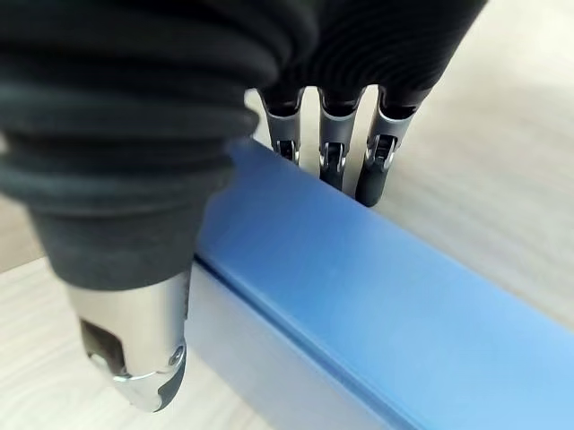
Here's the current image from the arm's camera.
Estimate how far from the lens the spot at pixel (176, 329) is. 78 millimeters.
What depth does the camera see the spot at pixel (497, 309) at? 88 millimeters.
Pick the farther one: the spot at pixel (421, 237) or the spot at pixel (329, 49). The spot at pixel (421, 237).
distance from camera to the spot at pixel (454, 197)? 155 millimeters.
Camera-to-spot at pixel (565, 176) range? 133 millimeters.
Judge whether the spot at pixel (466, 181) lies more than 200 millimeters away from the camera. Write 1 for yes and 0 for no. 0
